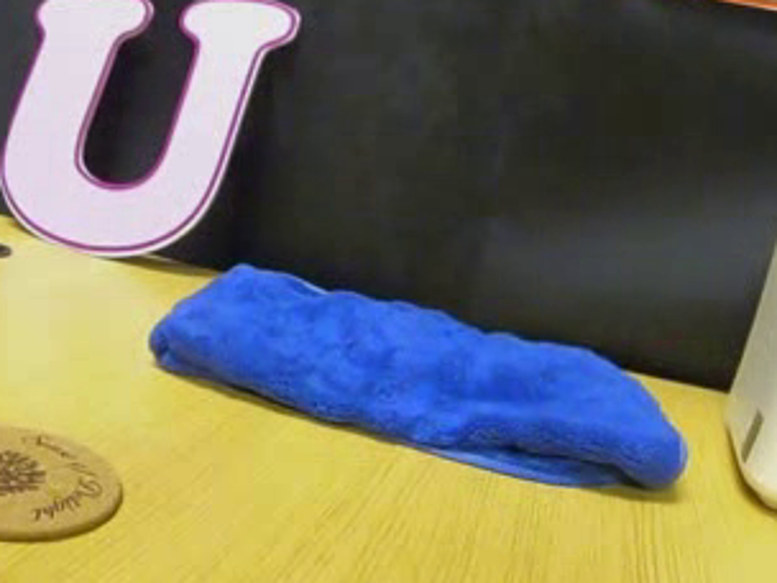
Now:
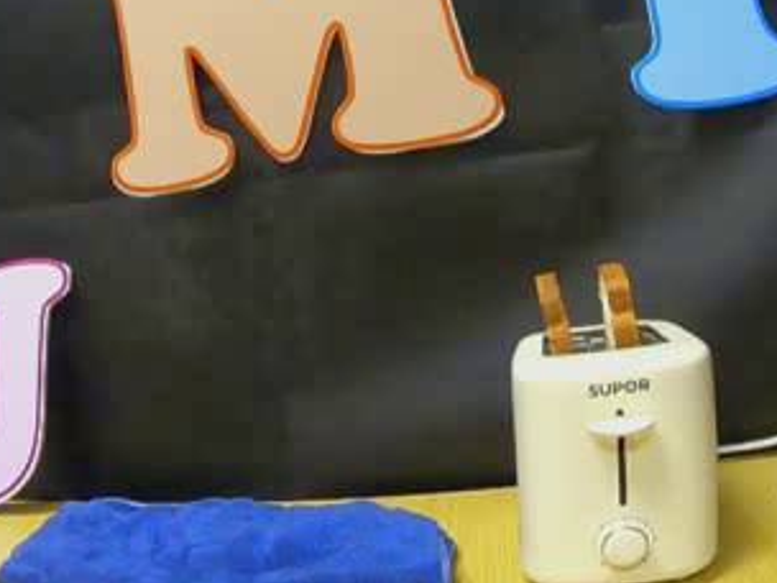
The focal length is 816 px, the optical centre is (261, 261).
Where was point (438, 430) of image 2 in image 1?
[650, 303]
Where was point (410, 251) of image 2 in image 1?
[686, 106]
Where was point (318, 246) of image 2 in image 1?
[585, 69]
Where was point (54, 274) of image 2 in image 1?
[281, 19]
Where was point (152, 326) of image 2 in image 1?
[374, 102]
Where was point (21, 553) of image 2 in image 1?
[187, 311]
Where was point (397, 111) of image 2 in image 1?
out of view
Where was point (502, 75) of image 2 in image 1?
out of view
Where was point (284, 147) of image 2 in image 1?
out of view
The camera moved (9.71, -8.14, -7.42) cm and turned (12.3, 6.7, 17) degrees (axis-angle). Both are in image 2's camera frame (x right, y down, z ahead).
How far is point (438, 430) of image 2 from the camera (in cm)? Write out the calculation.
Same point in image 1: (650, 303)
Lens distortion: too large to triangulate
Depth ≈ 70.8 cm
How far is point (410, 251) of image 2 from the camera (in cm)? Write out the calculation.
Same point in image 1: (686, 106)
Lens distortion: too large to triangulate
Depth ≈ 70.0 cm
